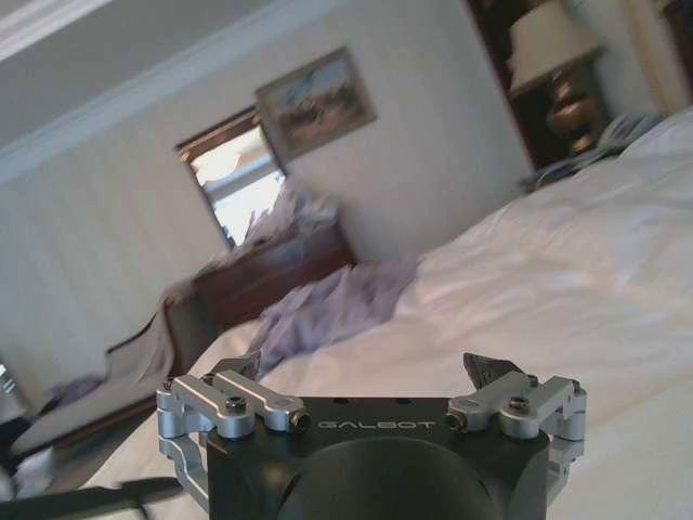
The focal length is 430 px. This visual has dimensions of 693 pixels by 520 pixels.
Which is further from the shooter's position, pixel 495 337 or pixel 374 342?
pixel 374 342

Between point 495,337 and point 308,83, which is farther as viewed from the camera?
point 308,83

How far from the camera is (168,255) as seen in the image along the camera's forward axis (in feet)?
11.863

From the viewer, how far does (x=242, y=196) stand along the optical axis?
3481mm

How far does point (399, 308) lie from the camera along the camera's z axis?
105.0cm

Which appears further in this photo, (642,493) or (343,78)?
(343,78)

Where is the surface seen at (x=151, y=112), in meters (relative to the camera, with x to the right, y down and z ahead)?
(-1.564, -1.236, 3.448)

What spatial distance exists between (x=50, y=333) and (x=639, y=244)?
174.33 inches

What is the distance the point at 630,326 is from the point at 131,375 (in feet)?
11.860

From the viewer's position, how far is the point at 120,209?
140.75 inches

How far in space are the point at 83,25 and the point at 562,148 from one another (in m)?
3.308

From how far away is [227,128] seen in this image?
3.369 m

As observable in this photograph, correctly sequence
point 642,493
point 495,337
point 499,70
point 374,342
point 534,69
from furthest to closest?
point 499,70
point 534,69
point 374,342
point 495,337
point 642,493

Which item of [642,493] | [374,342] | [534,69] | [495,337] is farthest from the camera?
[534,69]

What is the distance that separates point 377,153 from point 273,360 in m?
2.710

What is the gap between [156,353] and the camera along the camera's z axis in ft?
9.922

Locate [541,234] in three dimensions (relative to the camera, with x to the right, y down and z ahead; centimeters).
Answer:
(43.5, -6.2, 92.0)

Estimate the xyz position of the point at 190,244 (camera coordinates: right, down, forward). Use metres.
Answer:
(-1.291, -0.159, 3.596)

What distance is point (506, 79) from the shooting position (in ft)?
10.489

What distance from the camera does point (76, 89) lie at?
10.245 feet

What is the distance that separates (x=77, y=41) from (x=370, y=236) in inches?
94.48

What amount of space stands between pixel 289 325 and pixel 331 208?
6.773ft

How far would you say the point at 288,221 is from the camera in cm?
311.0
